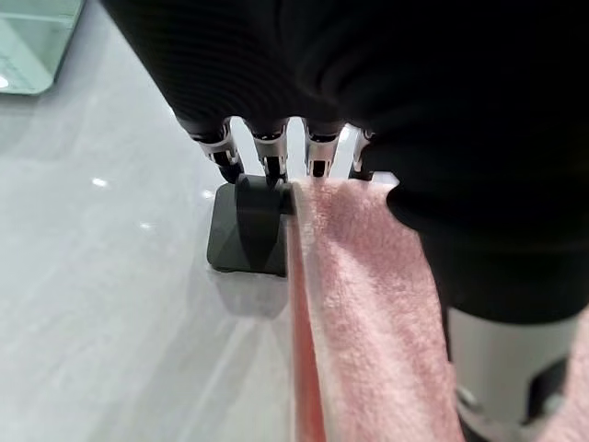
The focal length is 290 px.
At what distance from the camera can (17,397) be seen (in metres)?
0.16

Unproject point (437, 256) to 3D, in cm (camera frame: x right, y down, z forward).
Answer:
(2.9, 0.4, 6.1)

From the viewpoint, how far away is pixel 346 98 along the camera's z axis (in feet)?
0.19

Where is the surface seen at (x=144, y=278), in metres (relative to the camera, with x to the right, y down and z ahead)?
(-0.102, 0.027, 0.187)

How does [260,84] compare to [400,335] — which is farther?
[400,335]

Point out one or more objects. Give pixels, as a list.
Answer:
- pink cloth [368, 305]

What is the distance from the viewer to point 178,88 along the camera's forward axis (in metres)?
0.08

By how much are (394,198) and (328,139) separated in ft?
0.23

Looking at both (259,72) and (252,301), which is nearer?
(259,72)

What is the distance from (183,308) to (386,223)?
14.0 cm

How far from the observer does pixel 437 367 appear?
6.38 inches

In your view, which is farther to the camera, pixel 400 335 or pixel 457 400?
pixel 400 335

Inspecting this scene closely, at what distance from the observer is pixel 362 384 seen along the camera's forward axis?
153 millimetres

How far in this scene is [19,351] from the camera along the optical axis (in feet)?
0.55

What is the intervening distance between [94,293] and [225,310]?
0.08m

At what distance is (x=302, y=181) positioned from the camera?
165 millimetres

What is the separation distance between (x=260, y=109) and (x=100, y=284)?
0.554 feet

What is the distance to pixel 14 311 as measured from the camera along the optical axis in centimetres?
17.4
